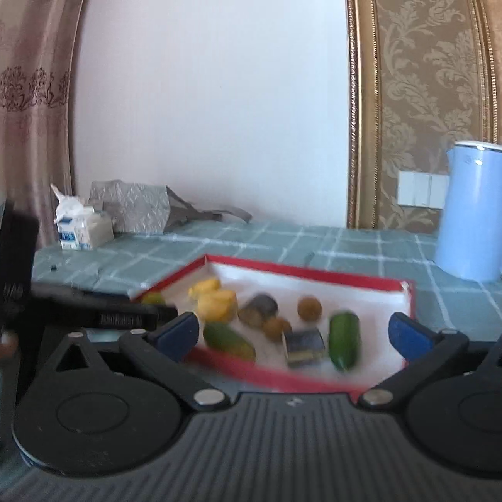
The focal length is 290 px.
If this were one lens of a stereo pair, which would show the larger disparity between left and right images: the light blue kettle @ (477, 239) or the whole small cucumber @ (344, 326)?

The whole small cucumber.

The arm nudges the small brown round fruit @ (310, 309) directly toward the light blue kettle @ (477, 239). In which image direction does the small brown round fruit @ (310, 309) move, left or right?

Right.

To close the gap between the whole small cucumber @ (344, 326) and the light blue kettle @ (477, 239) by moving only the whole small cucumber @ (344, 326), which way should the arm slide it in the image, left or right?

Right.

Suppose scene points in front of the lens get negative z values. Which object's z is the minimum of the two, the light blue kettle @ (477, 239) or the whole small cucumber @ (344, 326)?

The light blue kettle.

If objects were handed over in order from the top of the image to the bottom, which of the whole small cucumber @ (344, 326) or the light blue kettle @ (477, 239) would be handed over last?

The whole small cucumber.

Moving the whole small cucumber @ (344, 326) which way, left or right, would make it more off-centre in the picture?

Right.

